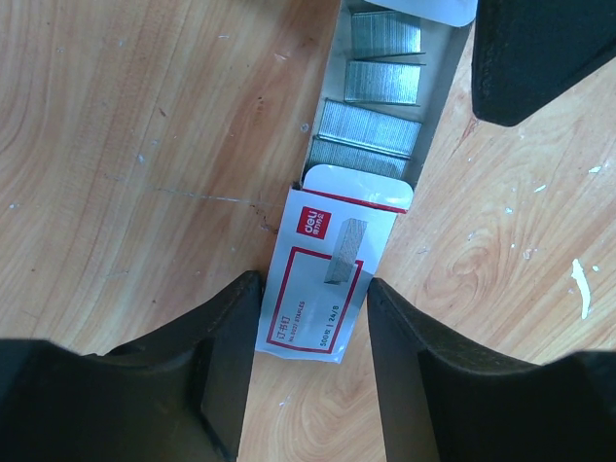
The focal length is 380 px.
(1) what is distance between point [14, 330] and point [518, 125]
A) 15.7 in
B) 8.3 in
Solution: B
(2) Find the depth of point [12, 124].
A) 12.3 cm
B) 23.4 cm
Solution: A
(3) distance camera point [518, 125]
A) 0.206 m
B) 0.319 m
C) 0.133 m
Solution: C
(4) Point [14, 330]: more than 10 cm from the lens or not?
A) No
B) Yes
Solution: B
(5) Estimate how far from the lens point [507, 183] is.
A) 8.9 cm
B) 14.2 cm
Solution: B
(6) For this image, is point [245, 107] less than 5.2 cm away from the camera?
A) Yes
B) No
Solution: B
